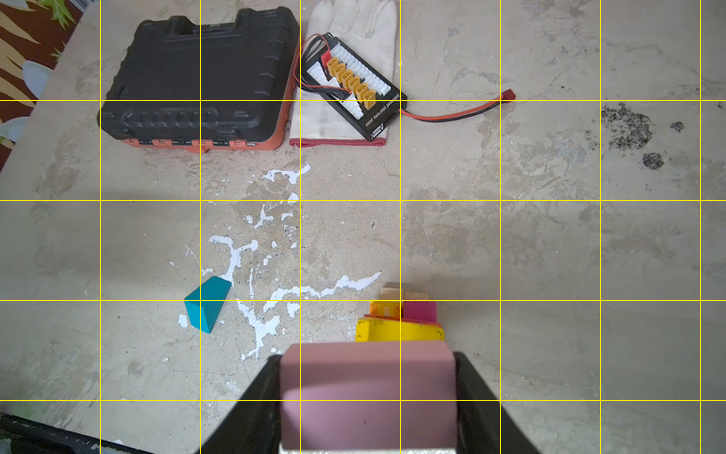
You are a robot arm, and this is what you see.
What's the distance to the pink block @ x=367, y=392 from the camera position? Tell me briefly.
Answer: Around 84 mm.
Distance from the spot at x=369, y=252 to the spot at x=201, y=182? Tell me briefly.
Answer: Around 264 mm.
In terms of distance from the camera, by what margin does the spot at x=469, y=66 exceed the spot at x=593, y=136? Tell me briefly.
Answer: Just about 54 mm.
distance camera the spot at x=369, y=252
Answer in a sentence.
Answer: It's 293 mm away.
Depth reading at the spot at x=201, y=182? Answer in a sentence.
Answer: The spot at x=201, y=182 sits about 365 mm away.
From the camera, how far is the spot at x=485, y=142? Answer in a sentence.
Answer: I'd say 306 mm.
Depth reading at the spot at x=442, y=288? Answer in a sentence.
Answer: That's 269 mm.
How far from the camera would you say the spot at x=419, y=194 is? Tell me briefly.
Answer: Close to 302 mm.
